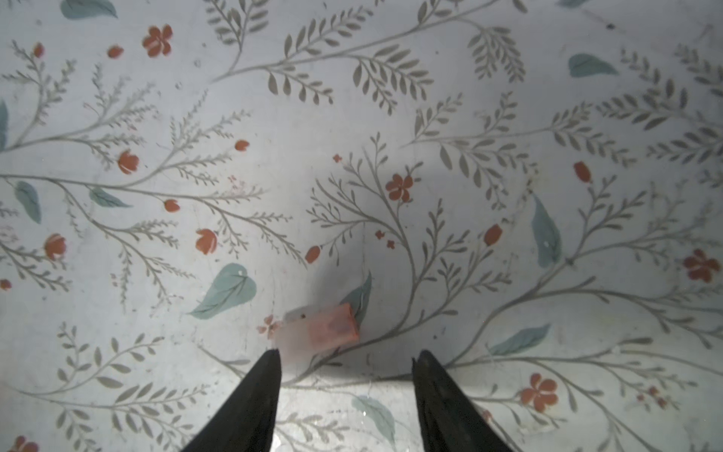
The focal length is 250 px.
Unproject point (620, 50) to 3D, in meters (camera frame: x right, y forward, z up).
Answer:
(0.129, 0.120, 0.076)

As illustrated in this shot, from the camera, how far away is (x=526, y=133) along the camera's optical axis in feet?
0.392

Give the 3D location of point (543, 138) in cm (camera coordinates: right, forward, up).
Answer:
(9.1, 11.9, 3.7)

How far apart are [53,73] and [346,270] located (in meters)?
0.178

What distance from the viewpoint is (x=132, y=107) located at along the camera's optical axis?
128 mm

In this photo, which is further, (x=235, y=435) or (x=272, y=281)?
(x=272, y=281)

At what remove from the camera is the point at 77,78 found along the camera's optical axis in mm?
130

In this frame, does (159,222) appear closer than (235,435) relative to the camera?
No

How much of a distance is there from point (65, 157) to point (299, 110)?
121 millimetres

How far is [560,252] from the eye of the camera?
0.116m

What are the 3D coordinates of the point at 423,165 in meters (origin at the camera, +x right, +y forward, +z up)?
(0.035, 0.121, 0.025)

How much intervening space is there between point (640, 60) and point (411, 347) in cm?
16.6

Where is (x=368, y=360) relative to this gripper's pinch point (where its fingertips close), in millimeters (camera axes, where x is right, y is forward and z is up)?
(8, 21, -9)

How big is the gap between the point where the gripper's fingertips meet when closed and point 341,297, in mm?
30

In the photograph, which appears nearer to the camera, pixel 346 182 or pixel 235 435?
pixel 235 435

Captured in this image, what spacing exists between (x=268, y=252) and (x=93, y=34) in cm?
14.1

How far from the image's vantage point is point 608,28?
0.121 meters

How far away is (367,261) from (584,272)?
9.9 cm

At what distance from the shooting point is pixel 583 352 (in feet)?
0.371

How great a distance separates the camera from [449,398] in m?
0.069

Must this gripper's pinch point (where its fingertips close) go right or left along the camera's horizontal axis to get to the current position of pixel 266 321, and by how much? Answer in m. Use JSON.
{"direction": "left", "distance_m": 0.040}

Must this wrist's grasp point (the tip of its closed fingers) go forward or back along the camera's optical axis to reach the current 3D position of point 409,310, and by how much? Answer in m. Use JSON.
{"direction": "forward", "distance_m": 0.022}

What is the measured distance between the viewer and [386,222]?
0.393ft

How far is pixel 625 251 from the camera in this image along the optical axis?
11.5 centimetres

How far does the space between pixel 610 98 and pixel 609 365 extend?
11.4cm
